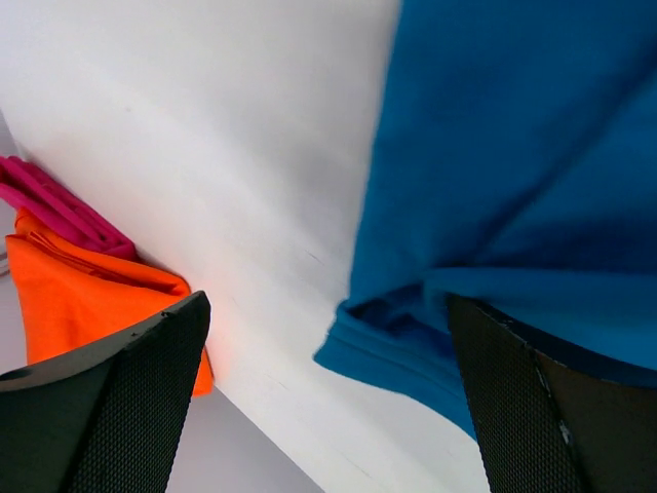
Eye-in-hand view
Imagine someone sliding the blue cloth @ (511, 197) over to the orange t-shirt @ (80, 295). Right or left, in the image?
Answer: Left.
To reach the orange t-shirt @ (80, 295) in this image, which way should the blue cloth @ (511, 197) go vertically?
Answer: Down.
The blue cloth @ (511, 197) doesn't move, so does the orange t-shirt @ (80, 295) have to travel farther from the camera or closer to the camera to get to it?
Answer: Closer.
